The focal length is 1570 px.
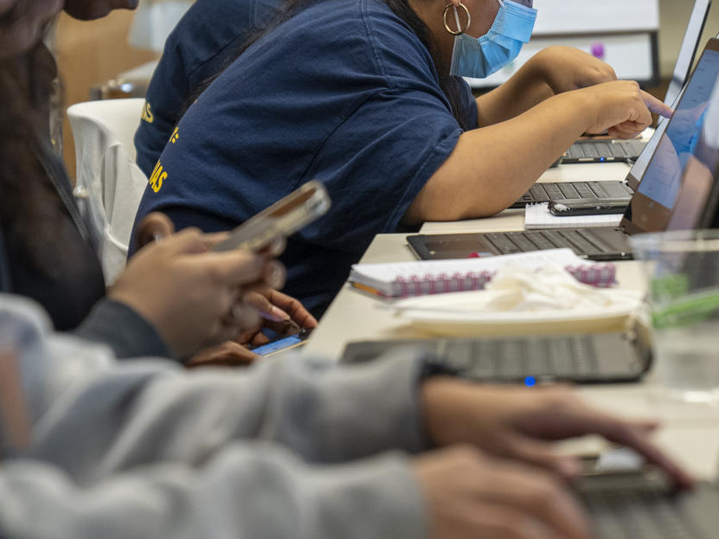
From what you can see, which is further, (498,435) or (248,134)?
(248,134)

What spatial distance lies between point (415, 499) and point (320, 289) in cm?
153

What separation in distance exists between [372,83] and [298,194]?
0.76 meters

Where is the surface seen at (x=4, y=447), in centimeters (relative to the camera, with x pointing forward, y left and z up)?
(103, 23, -12)

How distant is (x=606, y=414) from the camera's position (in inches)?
40.4

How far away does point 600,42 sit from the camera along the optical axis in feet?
14.6

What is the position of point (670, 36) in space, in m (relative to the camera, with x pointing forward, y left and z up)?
(4.49, -0.89, 0.66)

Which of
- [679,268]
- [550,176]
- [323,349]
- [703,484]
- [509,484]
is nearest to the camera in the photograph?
[509,484]

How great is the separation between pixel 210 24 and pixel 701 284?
1941 mm

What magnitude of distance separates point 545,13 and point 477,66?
184 centimetres

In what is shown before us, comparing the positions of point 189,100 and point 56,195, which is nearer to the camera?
point 56,195

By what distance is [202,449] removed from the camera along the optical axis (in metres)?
1.07

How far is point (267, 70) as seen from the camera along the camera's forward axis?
2.36 meters

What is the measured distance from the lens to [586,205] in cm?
239

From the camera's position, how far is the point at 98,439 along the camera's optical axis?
110 centimetres

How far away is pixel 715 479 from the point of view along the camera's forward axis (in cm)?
106

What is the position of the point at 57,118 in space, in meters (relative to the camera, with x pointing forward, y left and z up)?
(2.24, 0.43, 0.21)

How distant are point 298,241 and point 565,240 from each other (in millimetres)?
450

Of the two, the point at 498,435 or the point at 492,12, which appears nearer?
the point at 498,435

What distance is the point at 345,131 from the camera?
233 centimetres

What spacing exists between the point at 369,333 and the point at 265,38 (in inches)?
37.1

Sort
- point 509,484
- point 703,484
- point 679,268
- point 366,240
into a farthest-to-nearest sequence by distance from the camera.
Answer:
point 366,240 > point 679,268 > point 703,484 > point 509,484

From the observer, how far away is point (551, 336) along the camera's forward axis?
1.54 m
